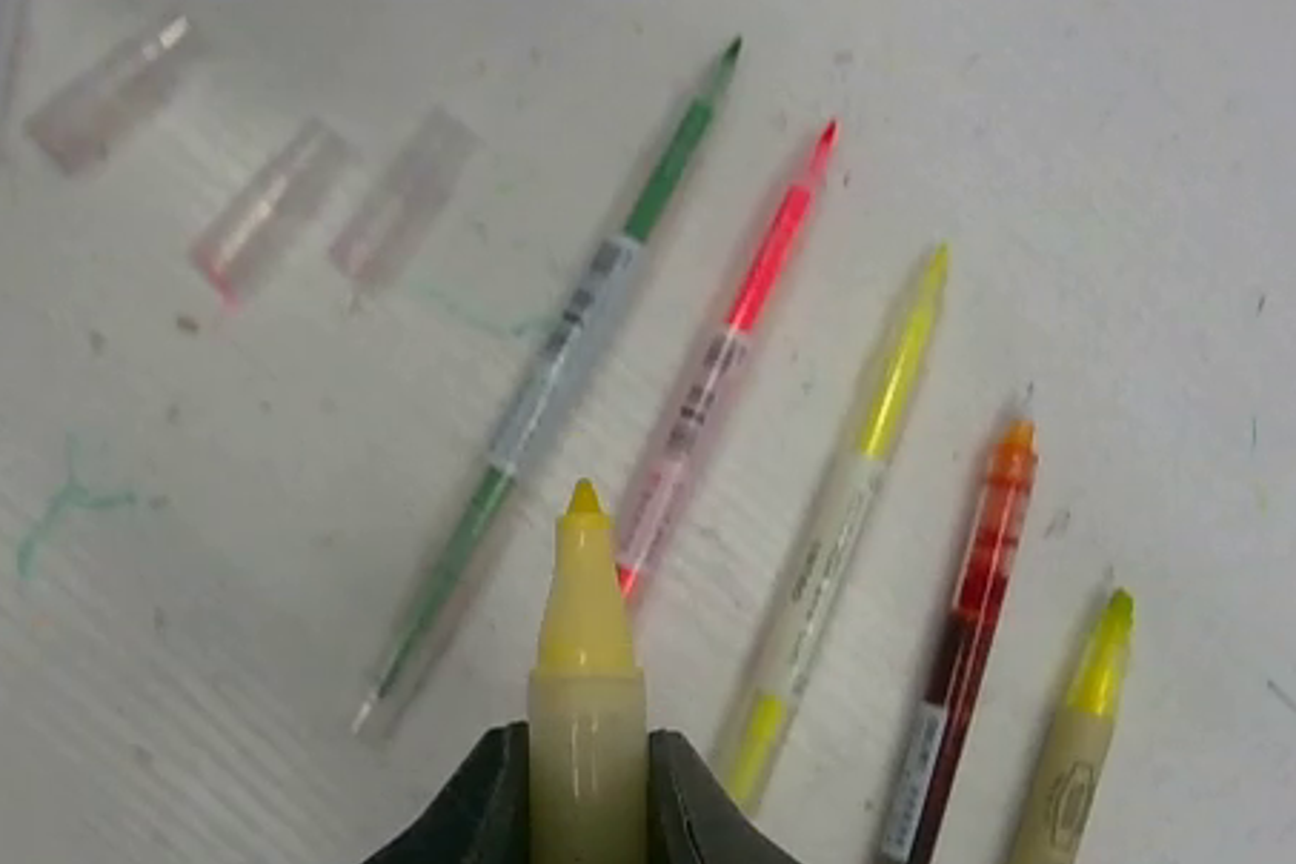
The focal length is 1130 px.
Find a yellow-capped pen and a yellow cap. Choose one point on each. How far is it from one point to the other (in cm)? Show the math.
Yellow-capped pen: pixel (891, 379), depth ≈ 21.3 cm
Yellow cap: pixel (1100, 673), depth ≈ 21.9 cm
Gap in the image plane ≈ 7.1 cm
Depth gap = 21.9 - 21.3 = 0.6 cm
Total distance = √(gap in the image plane² + depth gap²) = √(7.1² + 0.6²) = 7.1 cm
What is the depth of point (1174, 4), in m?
0.23
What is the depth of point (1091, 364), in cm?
22.6
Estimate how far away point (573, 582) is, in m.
0.14
